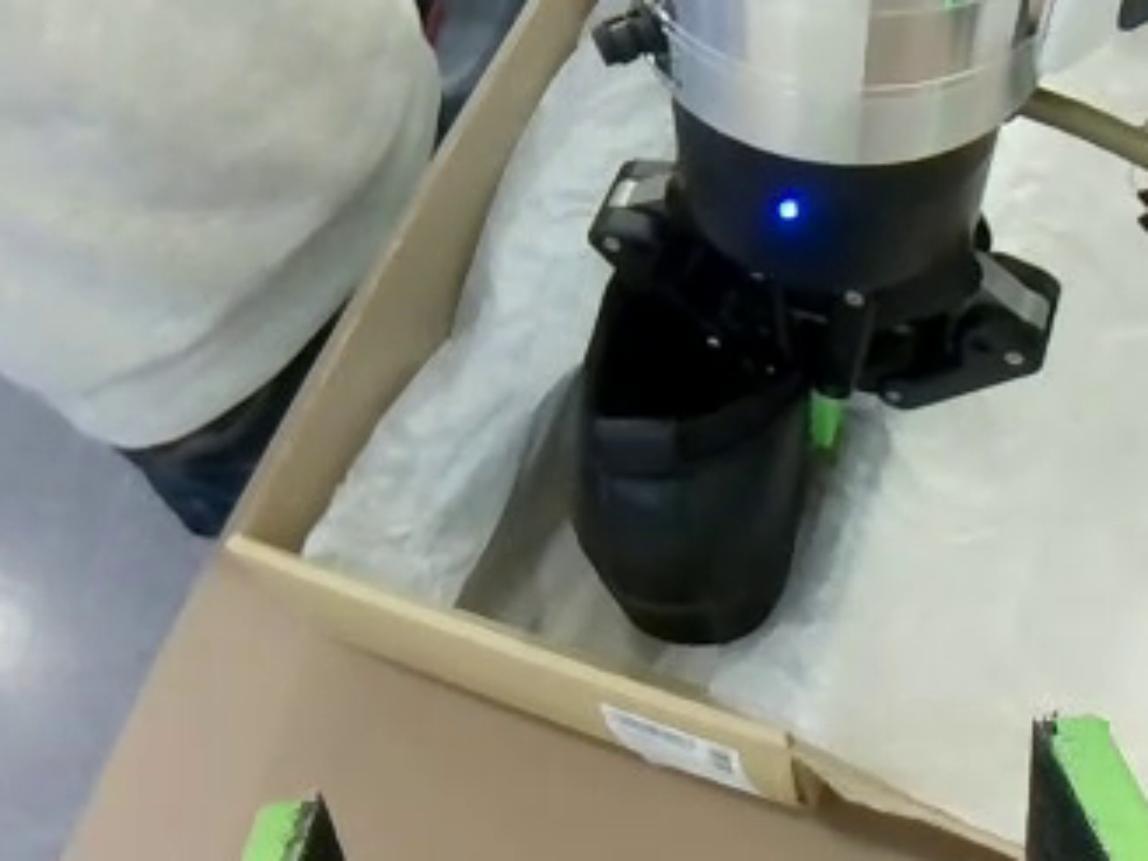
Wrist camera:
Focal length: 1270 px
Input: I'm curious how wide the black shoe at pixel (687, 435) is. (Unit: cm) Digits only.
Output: 7.2
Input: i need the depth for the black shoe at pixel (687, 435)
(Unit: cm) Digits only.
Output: 35.0
